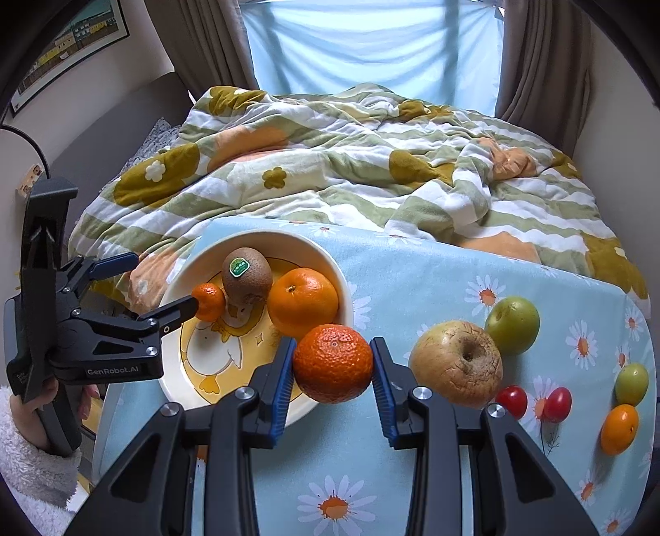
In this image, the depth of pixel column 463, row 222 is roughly 44.8 cm.
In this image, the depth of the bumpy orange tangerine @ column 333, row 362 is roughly 9.5 cm.
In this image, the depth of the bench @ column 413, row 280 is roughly 24.3 cm.
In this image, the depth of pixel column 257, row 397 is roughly 7.3 cm.
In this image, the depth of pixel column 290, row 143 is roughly 71.5 cm.
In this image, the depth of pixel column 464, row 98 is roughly 93.4 cm.
